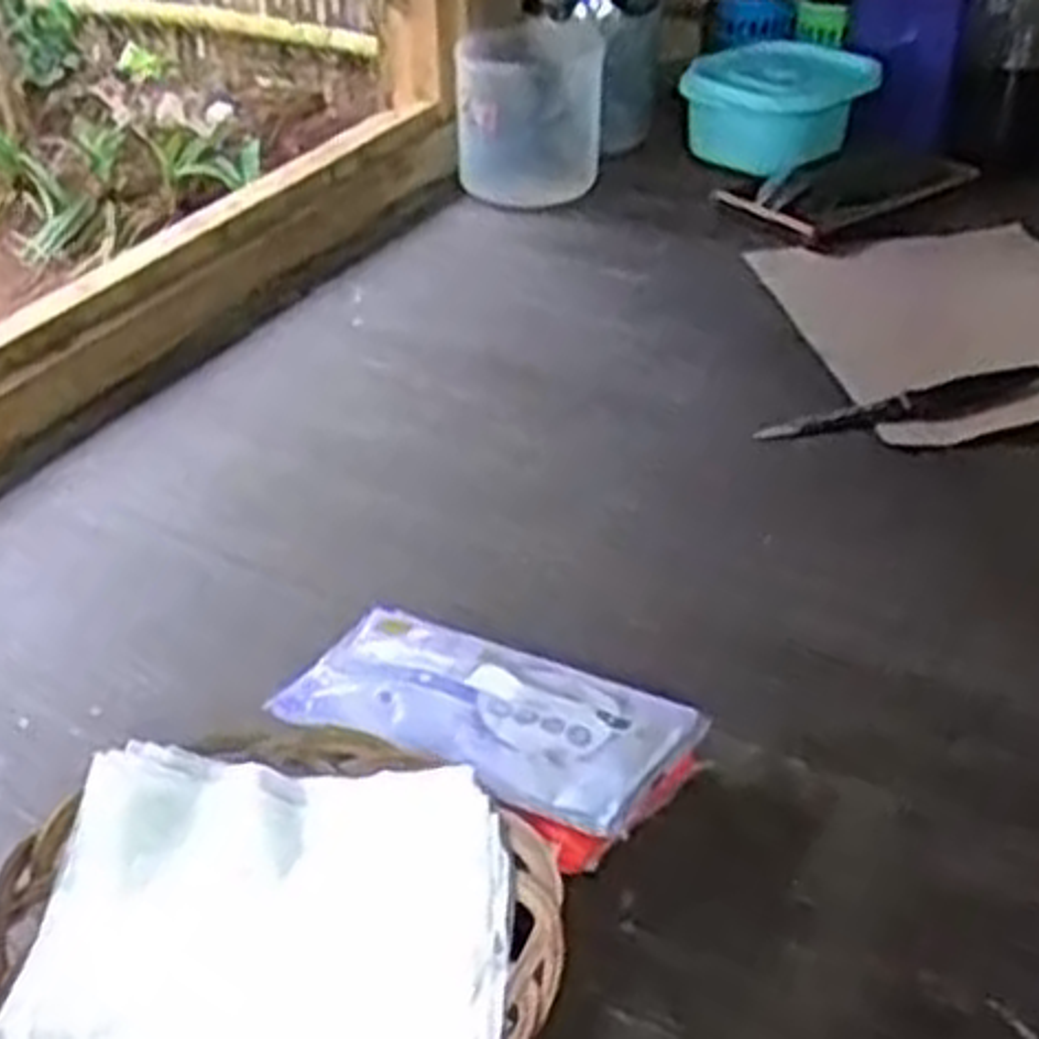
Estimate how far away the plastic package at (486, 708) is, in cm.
75.4
